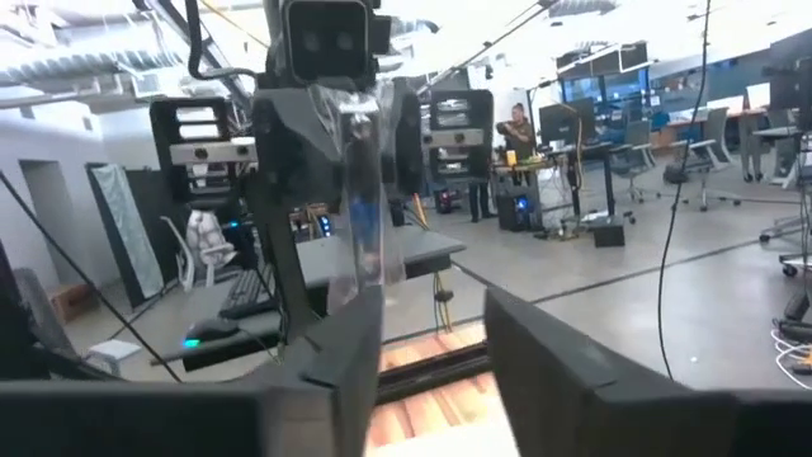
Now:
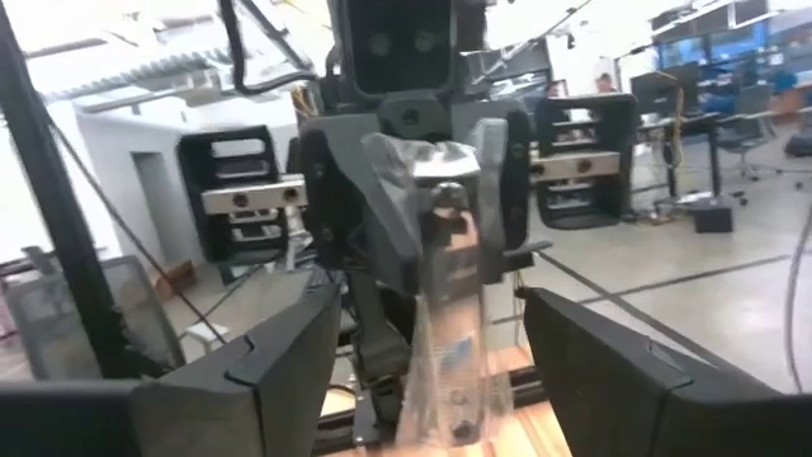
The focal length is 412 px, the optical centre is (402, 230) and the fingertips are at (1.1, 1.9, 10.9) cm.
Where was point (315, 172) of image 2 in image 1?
[264, 129]
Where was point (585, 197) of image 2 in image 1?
[464, 165]
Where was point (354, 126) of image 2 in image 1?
[295, 99]
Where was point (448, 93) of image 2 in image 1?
[365, 85]
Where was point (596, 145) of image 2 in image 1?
[470, 125]
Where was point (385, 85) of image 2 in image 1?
[317, 76]
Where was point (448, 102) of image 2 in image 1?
[363, 86]
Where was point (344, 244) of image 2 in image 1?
[285, 186]
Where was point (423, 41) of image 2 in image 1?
[344, 41]
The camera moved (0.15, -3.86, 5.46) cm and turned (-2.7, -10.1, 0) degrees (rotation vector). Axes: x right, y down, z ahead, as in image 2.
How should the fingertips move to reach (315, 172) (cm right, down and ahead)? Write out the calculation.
In image 1: (264, 129)
Lens distortion: small
Without the rotation = (264, 129) rotated by (2.7, 10.1, 0) degrees = (340, 113)
Disparity in y = 113 - 172 = -59 px
Pixels from centre = 113 - 230 = -117 px
Depth = (focal length * move down - pixels from centre * move ahead) / disparity = (412 * (-3.86) - (-117) * 5.46) / (-59) = (-1590.32 - (-638.82)) / (-59) = -951.5 / (-59) = 16.1 cm
Right of the camera = (x - centre x) * depth / focal length = (315 - 402) * 16.1 / 412 = -3.4 cm
Down from the camera = (y - centre y) * depth / focal length = (172 - 230) * 16.1 / 412 = -2.3 cm
From the fingertips = (right, down, depth) - fingertips = (-3.4, -2.3, 16.1) - (1.1, 1.9, 10.9) = (-4.5, -4.2, 5.2) cm
Between the fingers? no
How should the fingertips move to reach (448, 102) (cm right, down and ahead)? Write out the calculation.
In image 1: (363, 86)
Lens distortion: small
Without the rotation = (363, 86) rotated by (2.7, 10.1, 0) degrees = (436, 64)
Disparity in y = 64 - 102 = -38 px
Pixels from centre = 64 - 230 = -166 px
Depth = (focal length * move down - pixels from centre * move ahead) / disparity = (412 * (-3.86) - (-166) * 5.46) / (-38) = (-1590.32 - (-906.36)) / (-38) = -683.96 / (-38) = 18.0 cm
Right of the camera = (x - centre x) * depth / focal length = (448 - 402) * 18.0 / 412 = 2.0 cm
Down from the camera = (y - centre y) * depth / focal length = (102 - 230) * 18.0 / 412 = -5.6 cm
From the fingertips = (right, down, depth) - fingertips = (2.0, -5.6, 18.0) - (1.1, 1.9, 10.9) = (0.9, -7.5, 7.1) cm
Between the fingers? no
